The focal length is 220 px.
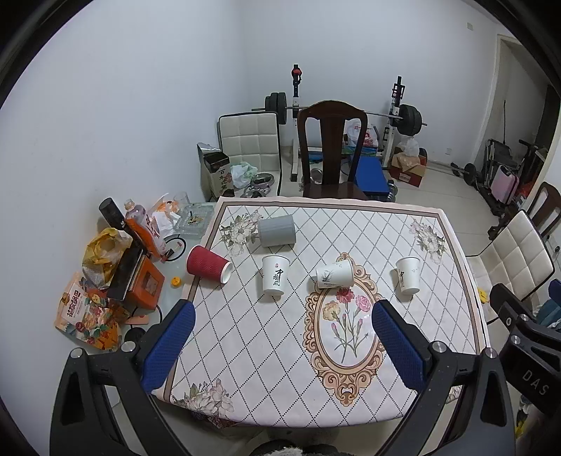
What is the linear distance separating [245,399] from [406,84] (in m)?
2.64

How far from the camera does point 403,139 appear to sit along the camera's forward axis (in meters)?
1.76

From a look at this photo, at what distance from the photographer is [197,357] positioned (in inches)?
17.01

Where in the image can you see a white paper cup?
(335, 274)

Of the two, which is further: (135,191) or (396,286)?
(135,191)

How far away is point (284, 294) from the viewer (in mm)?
538

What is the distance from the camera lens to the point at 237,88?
1504 mm

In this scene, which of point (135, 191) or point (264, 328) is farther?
point (135, 191)

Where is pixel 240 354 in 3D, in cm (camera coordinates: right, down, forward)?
(-9.5, 27.2, 43.9)

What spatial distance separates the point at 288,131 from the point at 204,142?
124.9cm

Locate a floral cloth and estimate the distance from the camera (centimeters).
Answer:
(245, 351), 44.5 centimeters

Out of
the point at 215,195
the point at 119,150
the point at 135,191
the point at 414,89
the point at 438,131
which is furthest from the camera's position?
the point at 438,131

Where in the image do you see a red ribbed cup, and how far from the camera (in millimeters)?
[208,263], 529 millimeters

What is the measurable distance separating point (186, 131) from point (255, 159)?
55.4cm

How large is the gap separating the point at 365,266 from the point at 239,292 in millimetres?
356

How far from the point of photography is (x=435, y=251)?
1.917 feet

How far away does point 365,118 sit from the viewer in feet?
3.43

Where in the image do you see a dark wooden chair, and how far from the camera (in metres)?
[331, 154], 1.211 metres

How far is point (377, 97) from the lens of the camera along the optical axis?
171.7 cm

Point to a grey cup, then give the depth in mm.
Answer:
[277, 230], 586 mm

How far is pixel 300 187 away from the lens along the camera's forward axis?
193.2 cm

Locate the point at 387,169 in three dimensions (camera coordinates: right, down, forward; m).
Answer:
(1.156, -0.735, 2.063)
